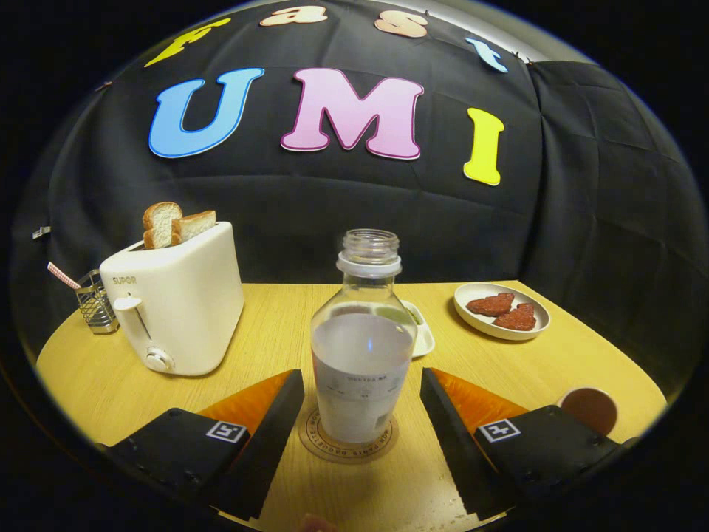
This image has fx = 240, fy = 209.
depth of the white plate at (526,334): 30 centimetres
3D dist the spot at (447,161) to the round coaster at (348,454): 73 centimetres
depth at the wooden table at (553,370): 24 centimetres
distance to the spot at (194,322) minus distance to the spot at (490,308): -20 centimetres
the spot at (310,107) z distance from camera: 45 centimetres
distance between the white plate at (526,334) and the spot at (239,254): 61 centimetres
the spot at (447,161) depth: 58 centimetres
